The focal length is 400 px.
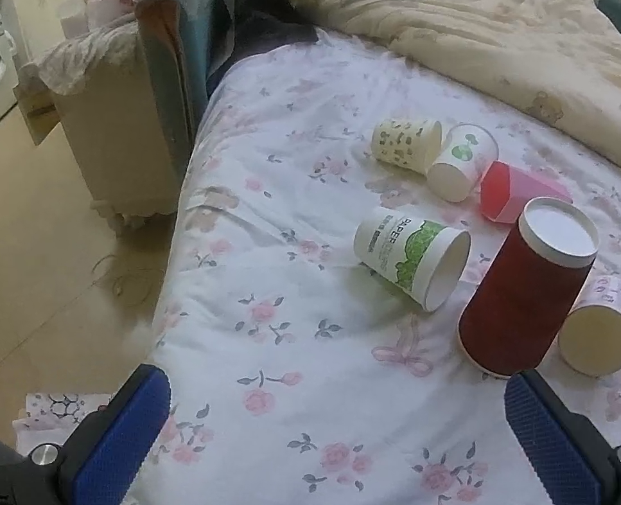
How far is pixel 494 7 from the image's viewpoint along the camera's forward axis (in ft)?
3.026

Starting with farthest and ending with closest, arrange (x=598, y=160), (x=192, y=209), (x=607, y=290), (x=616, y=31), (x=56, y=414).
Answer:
(x=616, y=31) → (x=56, y=414) → (x=598, y=160) → (x=192, y=209) → (x=607, y=290)

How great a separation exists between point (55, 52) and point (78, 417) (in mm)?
714

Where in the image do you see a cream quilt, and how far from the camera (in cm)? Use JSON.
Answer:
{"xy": [591, 56], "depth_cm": 66.9}

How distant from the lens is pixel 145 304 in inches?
36.29

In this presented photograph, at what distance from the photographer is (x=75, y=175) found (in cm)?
133.3

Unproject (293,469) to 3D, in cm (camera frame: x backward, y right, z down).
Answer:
(-22.0, -1.2, 13.5)

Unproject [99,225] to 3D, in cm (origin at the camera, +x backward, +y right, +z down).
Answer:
(-113.1, -67.1, -8.8)

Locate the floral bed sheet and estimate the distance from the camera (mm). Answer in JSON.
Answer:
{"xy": [334, 423], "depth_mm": 248}

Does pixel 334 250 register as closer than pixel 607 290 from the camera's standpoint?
No

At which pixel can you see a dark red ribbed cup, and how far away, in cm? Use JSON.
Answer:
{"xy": [524, 291], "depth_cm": 23.0}

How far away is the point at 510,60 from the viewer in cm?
57.4

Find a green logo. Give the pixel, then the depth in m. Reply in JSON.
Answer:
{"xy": [462, 153], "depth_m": 0.396}

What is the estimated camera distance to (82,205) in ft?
3.953

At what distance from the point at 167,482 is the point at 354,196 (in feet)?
1.089

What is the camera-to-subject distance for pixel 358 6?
0.816m

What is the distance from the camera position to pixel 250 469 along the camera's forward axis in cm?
21.6

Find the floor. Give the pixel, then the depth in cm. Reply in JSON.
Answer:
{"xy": [33, 262], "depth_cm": 104.3}

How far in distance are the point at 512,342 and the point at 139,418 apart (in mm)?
251

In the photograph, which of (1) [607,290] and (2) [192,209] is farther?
(2) [192,209]

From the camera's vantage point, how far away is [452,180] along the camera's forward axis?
1.318 ft

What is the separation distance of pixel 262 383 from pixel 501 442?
177 millimetres
